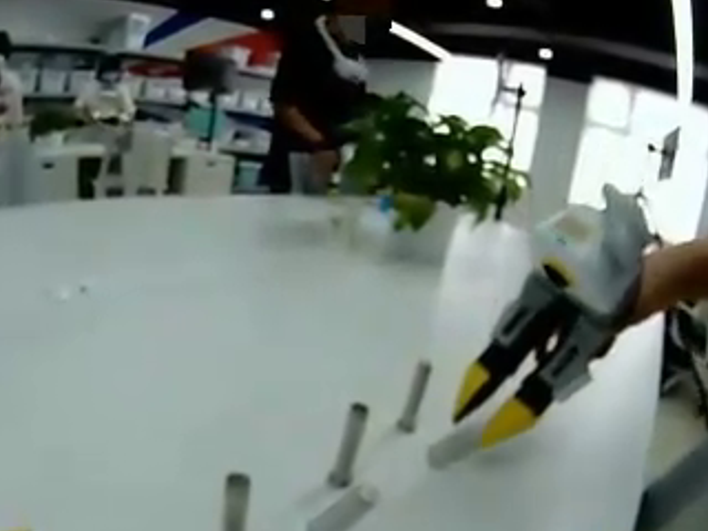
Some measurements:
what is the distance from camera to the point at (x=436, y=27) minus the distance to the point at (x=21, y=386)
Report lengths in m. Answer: It's 4.58 m farther away.
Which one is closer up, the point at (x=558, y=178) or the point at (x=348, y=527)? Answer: The point at (x=348, y=527) is nearer.
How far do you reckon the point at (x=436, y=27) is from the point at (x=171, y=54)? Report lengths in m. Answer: Straight line: 3.02 m.
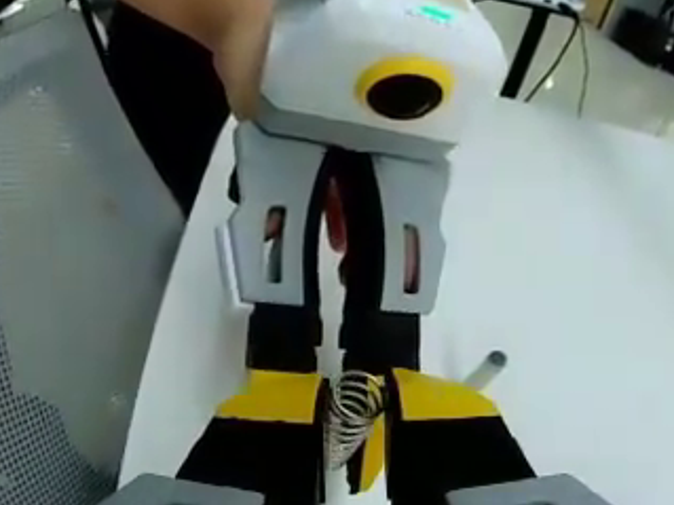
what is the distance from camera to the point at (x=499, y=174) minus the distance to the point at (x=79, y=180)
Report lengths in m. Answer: It's 0.21 m farther away.
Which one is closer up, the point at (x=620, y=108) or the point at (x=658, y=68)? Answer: The point at (x=620, y=108) is nearer.
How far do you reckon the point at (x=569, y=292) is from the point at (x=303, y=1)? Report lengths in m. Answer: Straight line: 0.32 m.
